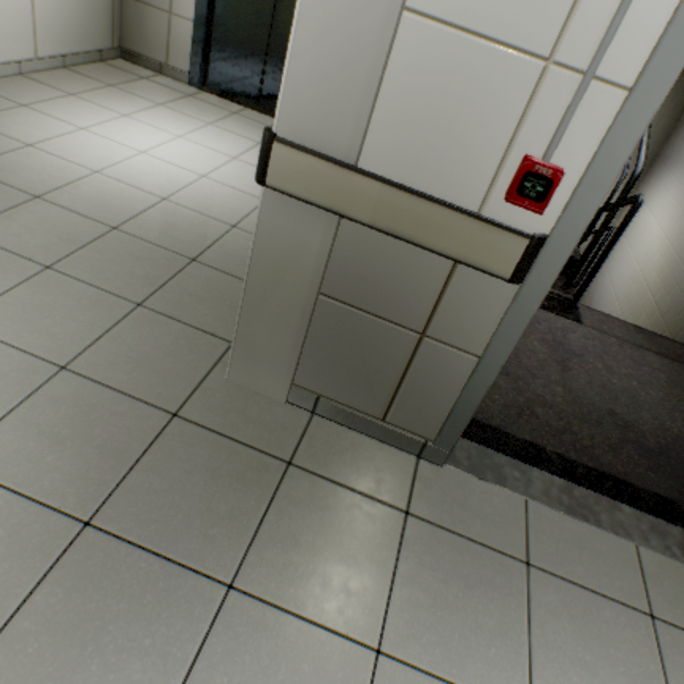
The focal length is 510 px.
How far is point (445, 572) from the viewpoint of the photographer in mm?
1920

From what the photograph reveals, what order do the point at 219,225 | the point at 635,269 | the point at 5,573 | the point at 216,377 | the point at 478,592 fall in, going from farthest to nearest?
the point at 635,269 → the point at 219,225 → the point at 216,377 → the point at 478,592 → the point at 5,573

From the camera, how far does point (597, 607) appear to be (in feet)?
6.46

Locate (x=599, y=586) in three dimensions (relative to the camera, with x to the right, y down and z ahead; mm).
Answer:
(1006, 938, 2035)

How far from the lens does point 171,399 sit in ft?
7.12

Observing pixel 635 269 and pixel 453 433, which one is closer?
pixel 453 433

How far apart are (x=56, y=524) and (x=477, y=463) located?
1.64 metres

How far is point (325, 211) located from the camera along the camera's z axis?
170 centimetres

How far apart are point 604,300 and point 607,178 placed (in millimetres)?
5958

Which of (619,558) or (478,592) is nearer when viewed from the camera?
(478,592)

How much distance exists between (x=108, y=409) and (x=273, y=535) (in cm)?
81

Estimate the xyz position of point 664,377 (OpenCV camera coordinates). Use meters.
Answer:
(2.14, 0.22, 3.29)

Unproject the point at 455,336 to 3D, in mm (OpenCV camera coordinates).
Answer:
(426, -28, 1878)

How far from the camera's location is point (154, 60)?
513 centimetres

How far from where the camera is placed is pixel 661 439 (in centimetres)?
280

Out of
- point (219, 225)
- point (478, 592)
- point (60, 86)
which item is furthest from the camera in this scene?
point (60, 86)

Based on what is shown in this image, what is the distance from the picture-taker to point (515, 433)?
2544 millimetres

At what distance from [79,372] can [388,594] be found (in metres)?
1.47

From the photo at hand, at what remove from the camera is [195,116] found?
14.9ft

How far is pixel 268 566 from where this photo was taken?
1.78m

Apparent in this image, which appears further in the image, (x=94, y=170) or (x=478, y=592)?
(x=94, y=170)

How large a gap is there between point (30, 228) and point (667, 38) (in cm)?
295

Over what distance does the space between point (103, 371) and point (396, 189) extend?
1450 mm
